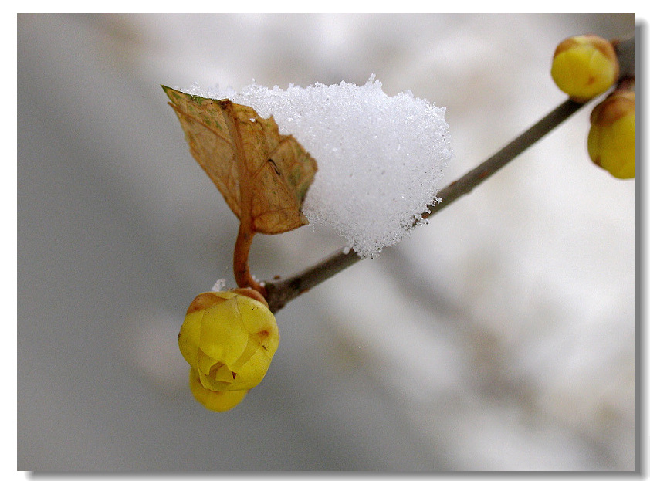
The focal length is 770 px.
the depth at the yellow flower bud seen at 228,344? 8.0 centimeters
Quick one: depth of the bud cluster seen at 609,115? 8.3 centimeters
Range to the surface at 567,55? 8.1 centimeters
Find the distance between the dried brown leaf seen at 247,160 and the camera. 8.4 centimeters
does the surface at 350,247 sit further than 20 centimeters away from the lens no
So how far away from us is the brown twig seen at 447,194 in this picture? 8.8 centimeters
